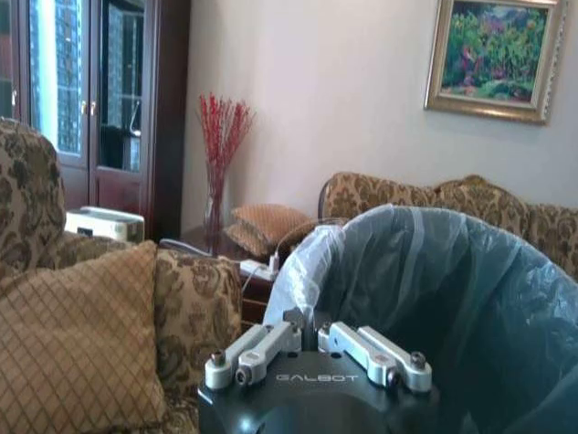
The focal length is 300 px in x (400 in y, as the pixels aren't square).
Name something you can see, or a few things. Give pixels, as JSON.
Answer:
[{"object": "pale bag", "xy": [436, 289]}]

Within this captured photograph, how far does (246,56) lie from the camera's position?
220.2 cm

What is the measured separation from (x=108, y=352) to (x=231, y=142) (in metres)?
1.583

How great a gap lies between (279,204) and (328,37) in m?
0.964

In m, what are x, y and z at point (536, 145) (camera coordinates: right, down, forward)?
(1.686, -0.364, 1.991)

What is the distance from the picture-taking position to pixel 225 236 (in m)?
2.031

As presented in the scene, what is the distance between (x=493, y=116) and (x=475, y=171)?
0.295m

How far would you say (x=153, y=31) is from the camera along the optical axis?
1867mm

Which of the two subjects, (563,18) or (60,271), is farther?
(563,18)

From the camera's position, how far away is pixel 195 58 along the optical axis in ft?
7.375

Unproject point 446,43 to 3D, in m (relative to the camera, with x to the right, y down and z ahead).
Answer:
(1.073, -0.885, 1.997)

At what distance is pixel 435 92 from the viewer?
2.042 m

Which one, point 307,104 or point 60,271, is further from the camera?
point 307,104

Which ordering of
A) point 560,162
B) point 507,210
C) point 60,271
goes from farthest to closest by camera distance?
point 560,162 → point 507,210 → point 60,271

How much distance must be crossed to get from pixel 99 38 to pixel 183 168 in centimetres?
80.4

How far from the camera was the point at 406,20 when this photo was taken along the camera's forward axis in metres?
2.034

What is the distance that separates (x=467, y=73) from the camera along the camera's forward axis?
6.573 ft

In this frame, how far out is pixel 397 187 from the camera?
1.897 metres
